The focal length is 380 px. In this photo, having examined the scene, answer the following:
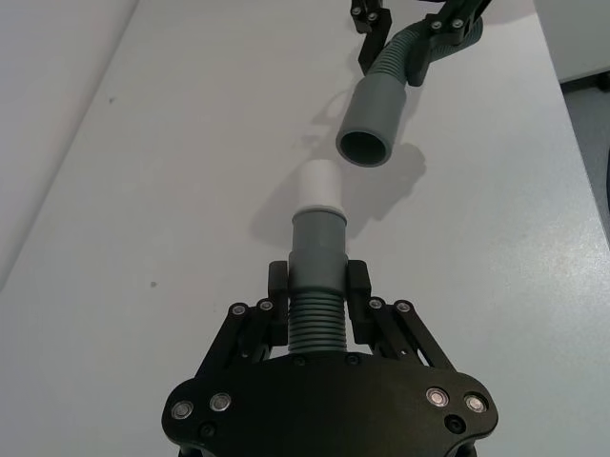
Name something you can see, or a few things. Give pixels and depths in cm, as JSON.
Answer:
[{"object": "short white stub", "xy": [316, 186], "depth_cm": 17.9}, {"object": "plain matte white-grey bench", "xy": [144, 190], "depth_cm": 38.1}]

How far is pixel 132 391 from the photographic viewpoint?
0.267m

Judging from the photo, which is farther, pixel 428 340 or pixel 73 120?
pixel 73 120

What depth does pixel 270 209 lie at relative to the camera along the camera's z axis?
1.052ft

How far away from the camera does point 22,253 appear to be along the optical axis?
1.269 ft

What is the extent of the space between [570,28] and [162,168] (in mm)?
1166

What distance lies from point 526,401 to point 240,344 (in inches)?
6.38

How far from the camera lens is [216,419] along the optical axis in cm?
9.5

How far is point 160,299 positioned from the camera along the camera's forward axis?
0.304 meters

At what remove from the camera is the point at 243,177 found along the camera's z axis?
350mm

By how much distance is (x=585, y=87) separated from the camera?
119.1cm

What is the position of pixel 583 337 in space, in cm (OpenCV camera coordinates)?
(15.6, 6.0, 20.7)

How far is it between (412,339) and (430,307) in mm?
106

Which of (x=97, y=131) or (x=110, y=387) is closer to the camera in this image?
(x=110, y=387)

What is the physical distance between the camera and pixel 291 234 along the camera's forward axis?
11.84 inches

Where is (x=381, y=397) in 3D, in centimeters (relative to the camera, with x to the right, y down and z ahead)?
(2.1, 4.5, 10.0)

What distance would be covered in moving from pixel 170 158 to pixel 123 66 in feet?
0.770

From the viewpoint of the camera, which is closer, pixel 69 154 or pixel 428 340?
pixel 428 340
